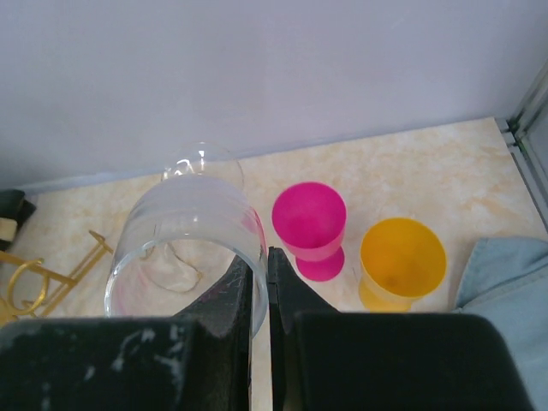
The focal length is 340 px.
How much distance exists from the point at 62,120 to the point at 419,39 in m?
0.552

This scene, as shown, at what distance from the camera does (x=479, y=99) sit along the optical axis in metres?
0.542

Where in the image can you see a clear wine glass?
(184, 232)

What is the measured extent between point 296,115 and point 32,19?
368 millimetres

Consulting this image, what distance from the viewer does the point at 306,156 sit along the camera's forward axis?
0.605 meters

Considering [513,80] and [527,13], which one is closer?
[527,13]

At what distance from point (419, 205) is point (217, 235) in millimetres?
472

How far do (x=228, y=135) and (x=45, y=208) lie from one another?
1.344 ft

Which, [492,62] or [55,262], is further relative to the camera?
[55,262]

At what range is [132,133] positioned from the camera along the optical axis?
0.576 m

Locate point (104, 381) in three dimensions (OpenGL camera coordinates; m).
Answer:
(-0.015, -0.016, -0.030)

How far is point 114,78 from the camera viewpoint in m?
0.474

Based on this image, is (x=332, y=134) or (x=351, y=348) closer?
(x=351, y=348)

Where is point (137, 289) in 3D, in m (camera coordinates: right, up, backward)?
(-0.058, -0.034, -0.141)

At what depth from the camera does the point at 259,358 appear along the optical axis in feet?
0.311

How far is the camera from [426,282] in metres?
0.351

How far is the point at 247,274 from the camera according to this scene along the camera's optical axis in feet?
0.362

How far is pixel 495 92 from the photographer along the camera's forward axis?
1.733 feet
